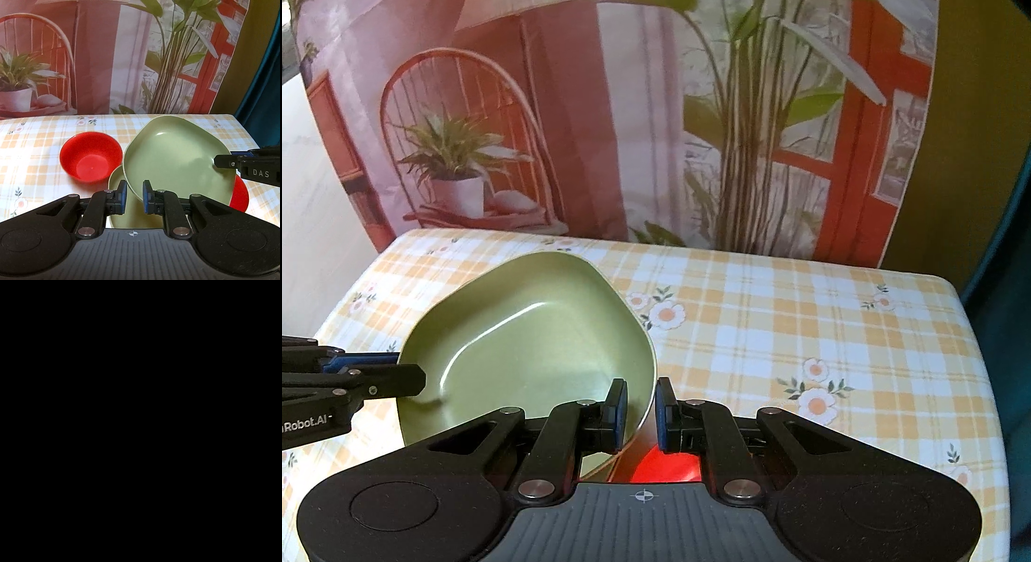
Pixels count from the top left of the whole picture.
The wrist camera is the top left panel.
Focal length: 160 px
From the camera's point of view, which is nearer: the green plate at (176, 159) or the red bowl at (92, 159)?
The green plate.
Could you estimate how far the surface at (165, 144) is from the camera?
0.217 meters.
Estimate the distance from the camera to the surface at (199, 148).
0.223 meters.
